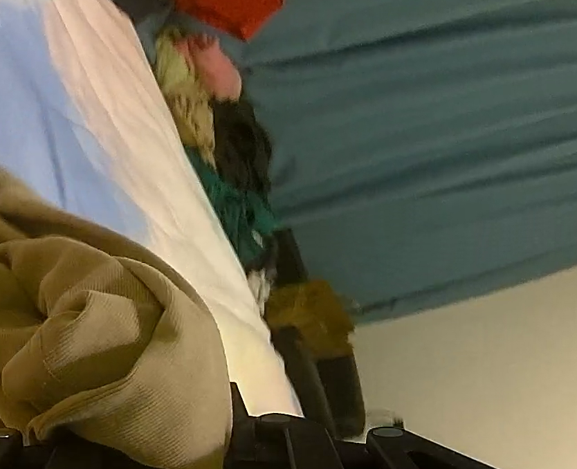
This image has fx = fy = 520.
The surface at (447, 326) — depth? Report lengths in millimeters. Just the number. 2271
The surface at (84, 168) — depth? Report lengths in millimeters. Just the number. 410
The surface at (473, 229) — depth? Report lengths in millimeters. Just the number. 2157
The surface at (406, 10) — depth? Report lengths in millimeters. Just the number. 1565
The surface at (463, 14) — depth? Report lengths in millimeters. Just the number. 1594
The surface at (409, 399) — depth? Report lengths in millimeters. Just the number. 2020
